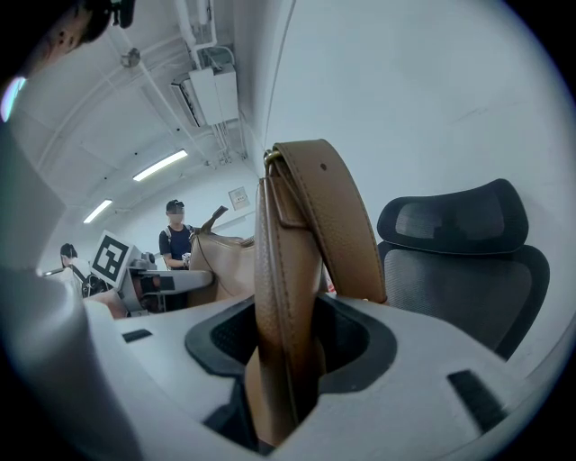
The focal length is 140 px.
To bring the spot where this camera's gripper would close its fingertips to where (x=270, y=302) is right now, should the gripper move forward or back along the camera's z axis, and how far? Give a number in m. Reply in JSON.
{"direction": "back", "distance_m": 0.036}

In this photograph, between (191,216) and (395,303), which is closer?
(395,303)

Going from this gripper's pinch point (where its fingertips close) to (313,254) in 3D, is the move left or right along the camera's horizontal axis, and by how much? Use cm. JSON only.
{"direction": "right", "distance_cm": 2.2}

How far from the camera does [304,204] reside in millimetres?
87

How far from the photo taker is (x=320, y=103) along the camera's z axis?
531mm

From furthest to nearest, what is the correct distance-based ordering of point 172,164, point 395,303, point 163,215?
1. point 163,215
2. point 172,164
3. point 395,303

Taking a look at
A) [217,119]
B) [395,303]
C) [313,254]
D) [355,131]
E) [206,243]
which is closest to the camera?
[313,254]

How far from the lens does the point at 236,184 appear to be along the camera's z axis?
142.92 inches

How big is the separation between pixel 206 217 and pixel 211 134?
211.4 centimetres

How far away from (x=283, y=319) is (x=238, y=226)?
384.8 centimetres

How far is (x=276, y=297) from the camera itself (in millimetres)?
71

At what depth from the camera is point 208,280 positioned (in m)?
0.16

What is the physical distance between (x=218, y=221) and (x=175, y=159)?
191.4cm

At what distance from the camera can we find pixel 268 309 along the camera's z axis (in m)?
0.07

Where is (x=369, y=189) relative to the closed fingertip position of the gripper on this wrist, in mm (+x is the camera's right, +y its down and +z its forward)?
(351, -210, 420)

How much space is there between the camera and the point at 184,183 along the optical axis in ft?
10.57

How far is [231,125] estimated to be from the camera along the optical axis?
2.27 m

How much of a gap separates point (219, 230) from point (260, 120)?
2939 mm

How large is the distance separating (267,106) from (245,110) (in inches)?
46.09

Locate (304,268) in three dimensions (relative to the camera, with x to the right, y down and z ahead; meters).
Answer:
(0.009, 0.026, 0.079)

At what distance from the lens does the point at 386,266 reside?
43.1 centimetres

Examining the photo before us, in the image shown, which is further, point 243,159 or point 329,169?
point 243,159

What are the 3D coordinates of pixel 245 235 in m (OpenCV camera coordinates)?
(-1.237, 0.263, 3.689)

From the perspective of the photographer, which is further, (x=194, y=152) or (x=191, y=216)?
(x=191, y=216)

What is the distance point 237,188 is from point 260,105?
103.39 inches

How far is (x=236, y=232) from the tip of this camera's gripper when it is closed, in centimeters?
381.8

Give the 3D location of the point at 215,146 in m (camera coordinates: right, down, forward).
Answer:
(-1.731, -1.869, 2.687)
